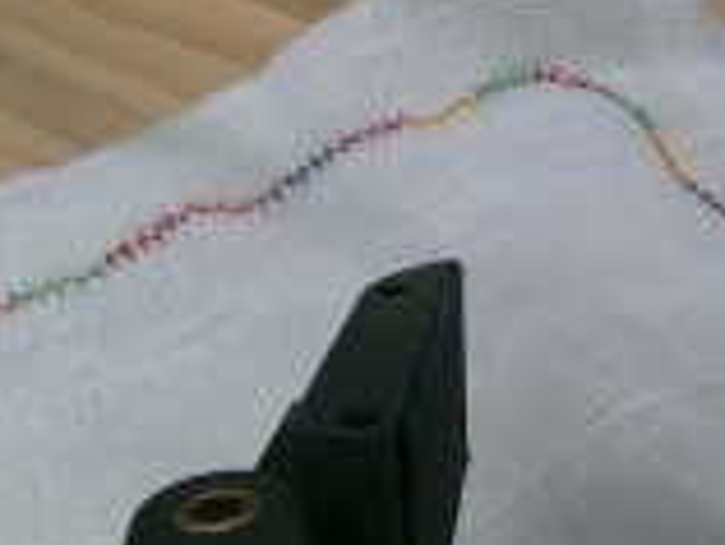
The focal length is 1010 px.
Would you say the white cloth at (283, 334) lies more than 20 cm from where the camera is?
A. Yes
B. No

B

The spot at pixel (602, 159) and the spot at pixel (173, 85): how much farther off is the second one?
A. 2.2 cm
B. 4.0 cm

B

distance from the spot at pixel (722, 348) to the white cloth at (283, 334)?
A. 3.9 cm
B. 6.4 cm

B

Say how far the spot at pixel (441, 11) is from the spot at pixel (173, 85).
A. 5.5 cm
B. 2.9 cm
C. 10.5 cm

A

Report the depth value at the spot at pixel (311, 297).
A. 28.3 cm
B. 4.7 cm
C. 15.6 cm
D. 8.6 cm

C

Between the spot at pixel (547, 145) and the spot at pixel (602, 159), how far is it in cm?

1.0 cm

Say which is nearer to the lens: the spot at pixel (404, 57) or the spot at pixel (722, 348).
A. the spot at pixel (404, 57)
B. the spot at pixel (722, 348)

B

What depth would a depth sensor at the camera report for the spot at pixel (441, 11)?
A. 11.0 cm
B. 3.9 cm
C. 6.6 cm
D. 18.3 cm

D

